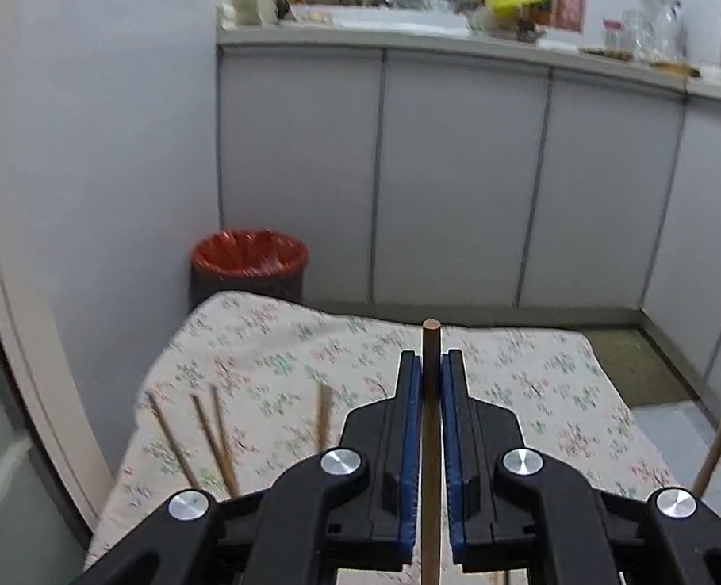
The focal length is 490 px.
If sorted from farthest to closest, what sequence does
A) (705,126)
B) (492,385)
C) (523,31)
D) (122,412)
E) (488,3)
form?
(523,31), (488,3), (705,126), (122,412), (492,385)

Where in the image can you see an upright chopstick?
(431,485)

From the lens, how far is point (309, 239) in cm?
123.0

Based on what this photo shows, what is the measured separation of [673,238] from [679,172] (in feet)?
0.599

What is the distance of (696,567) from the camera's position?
0.048 metres

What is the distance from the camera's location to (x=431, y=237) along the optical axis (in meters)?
1.214

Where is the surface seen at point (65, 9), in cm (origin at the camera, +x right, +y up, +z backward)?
(-38.6, 33.3, -45.2)

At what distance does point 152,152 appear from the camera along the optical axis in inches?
31.27

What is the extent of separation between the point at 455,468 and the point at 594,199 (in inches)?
48.98

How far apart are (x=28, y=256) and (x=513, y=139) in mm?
1048

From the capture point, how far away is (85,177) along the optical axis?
0.593m

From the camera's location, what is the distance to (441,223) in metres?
1.195

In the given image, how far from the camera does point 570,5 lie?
138.3 cm

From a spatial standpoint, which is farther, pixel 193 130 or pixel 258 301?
pixel 193 130

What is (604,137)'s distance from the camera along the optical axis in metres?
1.069

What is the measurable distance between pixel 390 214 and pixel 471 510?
1143 millimetres

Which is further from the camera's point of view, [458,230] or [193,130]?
[458,230]

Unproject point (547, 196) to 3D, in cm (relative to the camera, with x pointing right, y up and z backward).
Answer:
(46.8, 24.0, -114.9)
